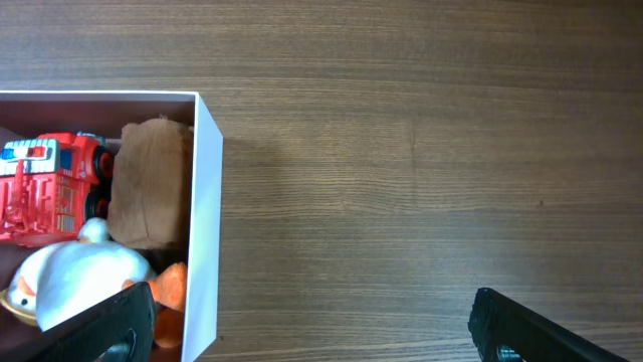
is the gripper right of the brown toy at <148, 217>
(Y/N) Y
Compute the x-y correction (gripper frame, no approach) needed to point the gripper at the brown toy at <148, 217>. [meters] Shift 0.125 m left and 0.052 m down.
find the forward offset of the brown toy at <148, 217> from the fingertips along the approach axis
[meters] The brown toy at <148, 217> is 0.132 m ahead.
